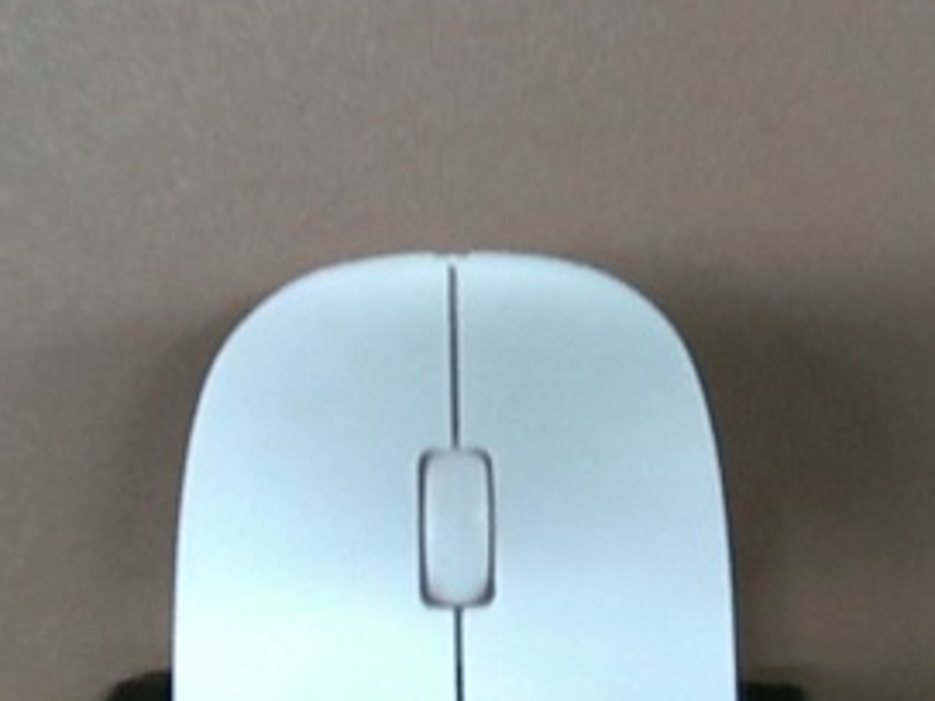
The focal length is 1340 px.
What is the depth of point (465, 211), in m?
0.151
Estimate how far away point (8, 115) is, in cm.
14.6
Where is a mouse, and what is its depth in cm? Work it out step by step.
Location: (455, 603)
Edges: (173, 651), (733, 651)
Size in the image = 733 - 173 = 560 px
Physical size ≈ 5.6 cm
Distance = focal length × physical size / size in the image = 1340 × 5.6 / 560 = 13.4 cm
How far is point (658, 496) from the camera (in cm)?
13.7
